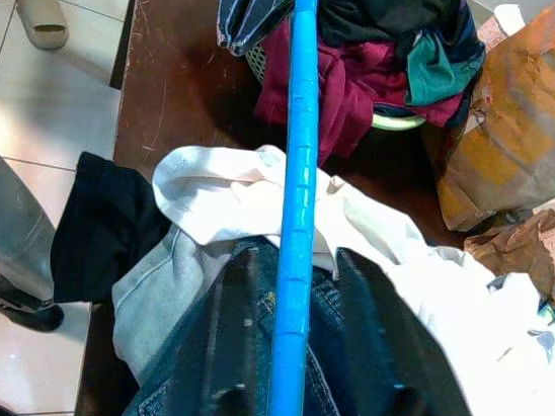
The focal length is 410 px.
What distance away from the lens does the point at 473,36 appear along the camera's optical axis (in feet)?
1.476

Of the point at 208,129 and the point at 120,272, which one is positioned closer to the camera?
the point at 120,272

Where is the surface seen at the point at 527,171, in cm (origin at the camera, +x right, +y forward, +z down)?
(26.4, 43.9, -3.9)

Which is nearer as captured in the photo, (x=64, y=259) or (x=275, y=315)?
(x=275, y=315)

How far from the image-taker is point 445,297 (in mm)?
238

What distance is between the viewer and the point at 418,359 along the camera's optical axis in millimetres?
76

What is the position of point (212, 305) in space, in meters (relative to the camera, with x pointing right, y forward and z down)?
(-0.014, 0.087, 0.021)

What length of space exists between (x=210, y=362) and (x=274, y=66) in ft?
1.139

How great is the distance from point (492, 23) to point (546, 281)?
0.412 metres

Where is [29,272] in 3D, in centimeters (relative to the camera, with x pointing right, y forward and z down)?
(-32.7, 52.8, 8.5)

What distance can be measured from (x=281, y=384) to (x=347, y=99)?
1.128 ft

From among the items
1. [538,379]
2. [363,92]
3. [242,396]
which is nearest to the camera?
[242,396]

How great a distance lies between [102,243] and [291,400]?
0.245 m

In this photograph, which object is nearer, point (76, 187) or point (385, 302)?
point (385, 302)

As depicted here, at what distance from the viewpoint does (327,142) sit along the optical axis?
41.4 centimetres

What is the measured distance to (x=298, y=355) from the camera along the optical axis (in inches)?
3.71

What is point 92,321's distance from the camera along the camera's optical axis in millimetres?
287

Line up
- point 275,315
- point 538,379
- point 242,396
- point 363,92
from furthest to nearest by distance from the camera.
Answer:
1. point 363,92
2. point 538,379
3. point 275,315
4. point 242,396

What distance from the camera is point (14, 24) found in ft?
3.857

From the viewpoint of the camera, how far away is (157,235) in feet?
1.022

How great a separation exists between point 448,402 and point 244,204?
0.215 m

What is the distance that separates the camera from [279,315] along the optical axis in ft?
0.321

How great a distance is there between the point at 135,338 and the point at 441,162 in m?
0.437
